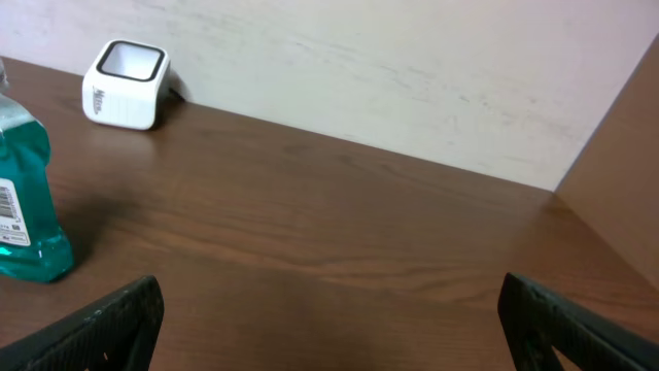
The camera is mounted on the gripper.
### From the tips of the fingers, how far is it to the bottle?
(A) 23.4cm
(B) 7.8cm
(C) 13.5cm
A

